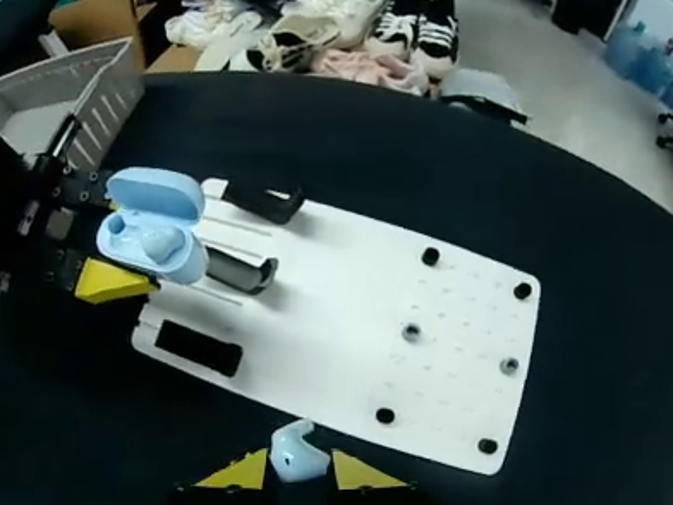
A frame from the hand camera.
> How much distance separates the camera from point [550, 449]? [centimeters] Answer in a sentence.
The z-distance from the camera to point [550, 449] is 22.0 cm.
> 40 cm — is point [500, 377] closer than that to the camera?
yes
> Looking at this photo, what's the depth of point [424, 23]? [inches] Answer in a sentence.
Point [424, 23] has a depth from the camera of 27.6 in.
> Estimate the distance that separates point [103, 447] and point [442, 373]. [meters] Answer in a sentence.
Measured point to point, point [103, 447] and point [442, 373] are 0.272 m apart.
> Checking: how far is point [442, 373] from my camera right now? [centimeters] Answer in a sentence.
From the lens, point [442, 373] is about 23.9 cm away.
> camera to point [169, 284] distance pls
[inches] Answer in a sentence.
The distance between the lens and point [169, 284] is 10.4 in.
